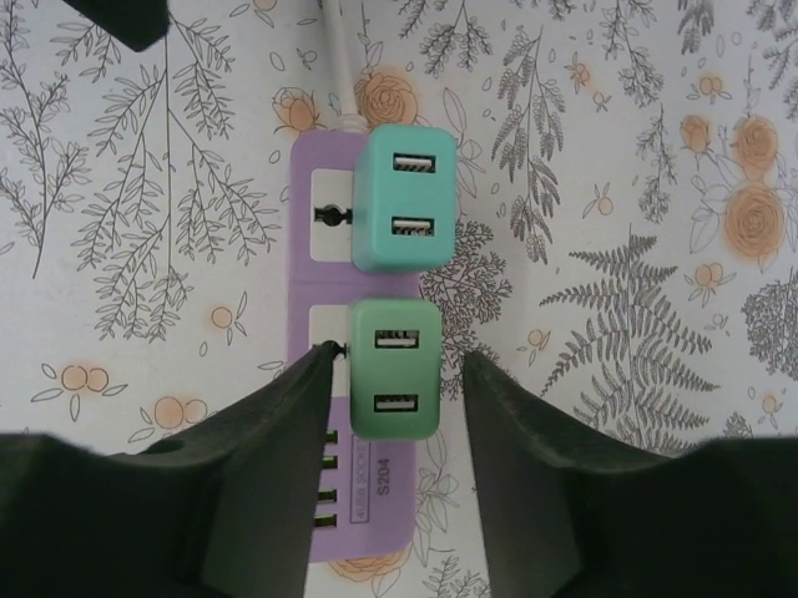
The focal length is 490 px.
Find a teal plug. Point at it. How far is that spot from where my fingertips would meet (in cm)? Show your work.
Where the fingertips would meet: pixel (395, 360), depth ≈ 14.9 cm
Teal plug: pixel (403, 197), depth ≈ 13.8 cm
Ahead = object depth - fingertip depth = 13.8 - 14.9 = -1.1 cm
Right of the fingertips ≈ 0.2 cm
Down from the fingertips ≈ -4.7 cm
Straight-line distance = √(ahead² + right² + down²) = √((-1.1)² + 0.2² + (-4.7)²) = 4.8 cm
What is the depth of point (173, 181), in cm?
19.5
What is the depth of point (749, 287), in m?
0.259
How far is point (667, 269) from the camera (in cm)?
24.7
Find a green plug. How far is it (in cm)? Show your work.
Pixel: (394, 368)
Opposite edges: (395, 299), (395, 440)
Span in the image = 440 - 299 = 141 px
Physical span ≈ 4.0 cm
Distance from the camera = focal length × physical span / span in the image = 490 × 4.0 / 141 = 13.9 cm
